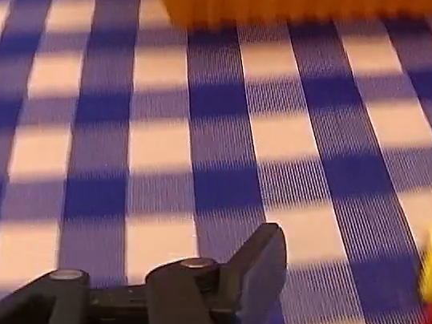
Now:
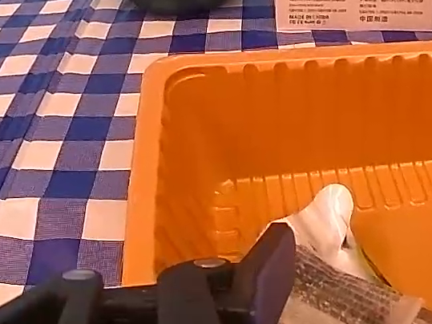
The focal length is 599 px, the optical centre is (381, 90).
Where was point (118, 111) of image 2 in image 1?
out of view
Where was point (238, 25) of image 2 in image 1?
out of view
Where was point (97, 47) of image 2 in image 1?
out of view
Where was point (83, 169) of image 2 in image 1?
out of view
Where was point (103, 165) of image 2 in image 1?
out of view
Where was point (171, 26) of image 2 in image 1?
out of view
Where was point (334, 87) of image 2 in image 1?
out of view
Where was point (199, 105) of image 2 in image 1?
out of view
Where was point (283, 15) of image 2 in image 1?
out of view
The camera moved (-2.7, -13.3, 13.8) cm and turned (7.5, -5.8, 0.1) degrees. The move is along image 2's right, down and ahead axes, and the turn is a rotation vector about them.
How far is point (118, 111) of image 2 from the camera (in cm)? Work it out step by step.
Match in image 1: out of view, so can't triangulate
Depth by eye ≈ 36.4 cm
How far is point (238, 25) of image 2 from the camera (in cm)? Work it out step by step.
Match in image 1: out of view, so can't triangulate
Depth by eye ≈ 47.4 cm
